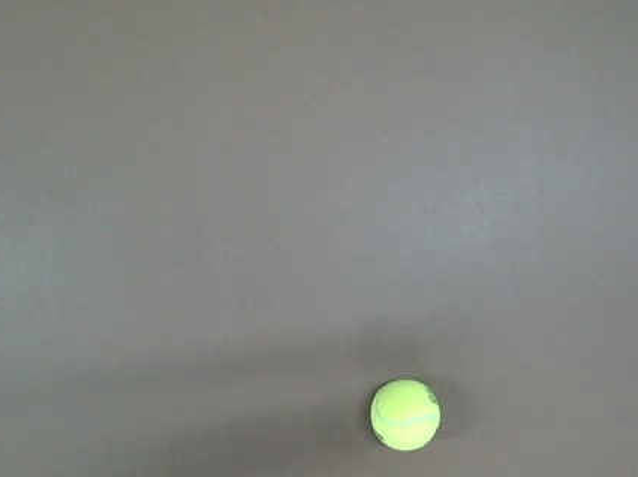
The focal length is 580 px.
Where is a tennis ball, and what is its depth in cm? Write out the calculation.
Pixel: (405, 410)
Edges: (405, 380), (405, 450)
Size in pixels = 450 - 380 = 70 px
Physical size ~ 6.5 cm
Depth = focal length * physical size / size in pixels = 580 * 6.5 / 70 = 53.9 cm
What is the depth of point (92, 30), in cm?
57.1
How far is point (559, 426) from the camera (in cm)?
59.8
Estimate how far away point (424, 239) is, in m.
0.586
